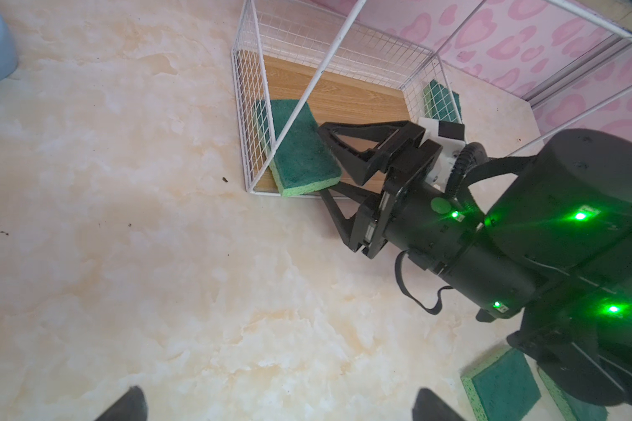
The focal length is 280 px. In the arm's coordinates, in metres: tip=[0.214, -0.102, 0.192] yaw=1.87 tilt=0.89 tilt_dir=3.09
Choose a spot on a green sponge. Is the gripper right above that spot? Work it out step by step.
Green sponge: at (503, 394)
Going straight down, the gripper lands at: (199, 371)
Offset right in the picture ≈ 0.388 m
Offset up in the picture ≈ -0.036 m
Picture right, in the arm's axes = (cos(yaw), sin(yaw)) = (cos(1.87), sin(1.87)) = (-0.295, 0.956)
Picture up, in the arm's axes = (-sin(yaw), cos(yaw)) = (-0.956, -0.295)
Move = offset right × picture right + offset up × picture up = 0.388 × (-0.295, 0.956) + (-0.036) × (-0.956, -0.295) = (-0.080, 0.382) m
New position = tip + move = (0.214, -0.102) + (-0.080, 0.382) = (0.134, 0.280) m
Distance to move = √((-0.080)² + 0.382²) = 0.390 m
Lined up (within 0.02 m)? 0.390 ≥ 0.02, so no
